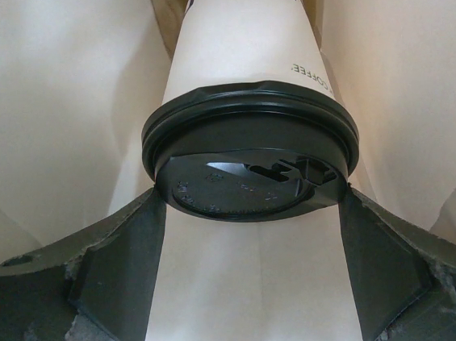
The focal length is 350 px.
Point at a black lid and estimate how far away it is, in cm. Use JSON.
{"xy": [250, 143], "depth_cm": 11.5}
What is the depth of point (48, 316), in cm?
6.3
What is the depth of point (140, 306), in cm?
11.3
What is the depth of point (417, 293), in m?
0.077
